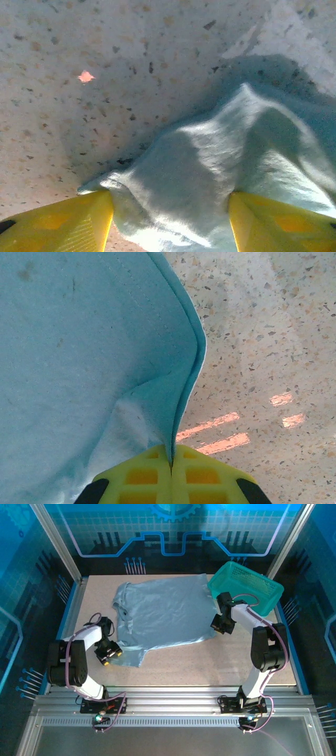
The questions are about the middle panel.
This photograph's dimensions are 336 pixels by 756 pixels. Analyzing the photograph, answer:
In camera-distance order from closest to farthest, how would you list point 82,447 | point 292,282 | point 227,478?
point 227,478 < point 292,282 < point 82,447

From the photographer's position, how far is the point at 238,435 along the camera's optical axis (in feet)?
0.45

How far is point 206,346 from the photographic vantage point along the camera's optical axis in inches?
4.68

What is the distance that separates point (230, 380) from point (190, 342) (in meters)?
0.03

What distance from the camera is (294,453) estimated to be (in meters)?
0.13

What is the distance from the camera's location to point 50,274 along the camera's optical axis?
11.2 cm

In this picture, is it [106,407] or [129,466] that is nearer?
[129,466]

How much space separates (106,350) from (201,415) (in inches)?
2.83

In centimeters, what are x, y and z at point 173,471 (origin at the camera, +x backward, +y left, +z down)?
(-6.8, -0.2, 3.0)

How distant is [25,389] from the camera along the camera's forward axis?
0.14 meters

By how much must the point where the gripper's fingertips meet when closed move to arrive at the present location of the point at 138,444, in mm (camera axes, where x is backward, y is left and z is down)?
(-36, 20, 6)

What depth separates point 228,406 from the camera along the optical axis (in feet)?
0.42

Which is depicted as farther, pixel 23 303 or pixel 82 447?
pixel 82 447

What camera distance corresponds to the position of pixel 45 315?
0.12 meters

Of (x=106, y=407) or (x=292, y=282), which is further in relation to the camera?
(x=106, y=407)

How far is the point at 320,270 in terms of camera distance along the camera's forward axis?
9.9 cm

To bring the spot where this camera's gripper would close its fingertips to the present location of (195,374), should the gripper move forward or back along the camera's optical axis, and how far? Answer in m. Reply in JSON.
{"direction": "forward", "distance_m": 0.031}

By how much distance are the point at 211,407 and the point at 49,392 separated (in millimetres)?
108

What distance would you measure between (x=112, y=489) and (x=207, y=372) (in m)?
0.09

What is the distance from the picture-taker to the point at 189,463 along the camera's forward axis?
7.2 centimetres

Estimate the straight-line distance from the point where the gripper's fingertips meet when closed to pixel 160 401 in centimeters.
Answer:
3.1

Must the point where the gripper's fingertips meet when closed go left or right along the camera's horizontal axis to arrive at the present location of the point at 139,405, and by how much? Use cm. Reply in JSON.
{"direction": "left", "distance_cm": 1.8}

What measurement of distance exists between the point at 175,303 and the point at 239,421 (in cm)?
8.3

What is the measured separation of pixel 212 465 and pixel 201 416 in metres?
0.06

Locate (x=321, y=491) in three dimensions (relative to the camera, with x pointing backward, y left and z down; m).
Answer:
(-0.141, -0.106, 0.077)

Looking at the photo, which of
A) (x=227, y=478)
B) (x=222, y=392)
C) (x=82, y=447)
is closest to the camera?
(x=227, y=478)

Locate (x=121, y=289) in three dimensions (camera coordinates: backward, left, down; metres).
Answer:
(-0.111, 0.026, -0.049)
